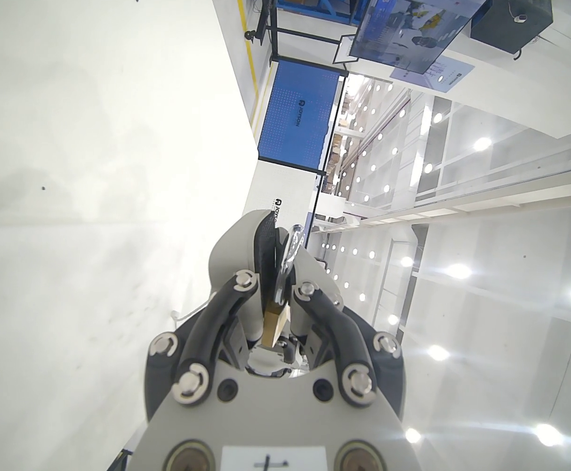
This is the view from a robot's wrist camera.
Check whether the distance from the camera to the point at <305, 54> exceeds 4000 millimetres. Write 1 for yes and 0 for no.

0

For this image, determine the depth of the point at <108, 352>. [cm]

The point at <108, 352> sits about 21.2 centimetres away.

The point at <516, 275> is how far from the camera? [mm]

5128 millimetres or so.

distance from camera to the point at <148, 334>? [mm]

Around 291 millimetres.

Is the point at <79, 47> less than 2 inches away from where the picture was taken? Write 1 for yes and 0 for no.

0

